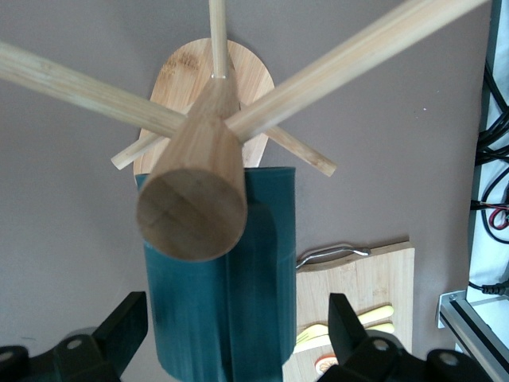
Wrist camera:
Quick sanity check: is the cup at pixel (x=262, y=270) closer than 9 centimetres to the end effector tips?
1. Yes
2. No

1

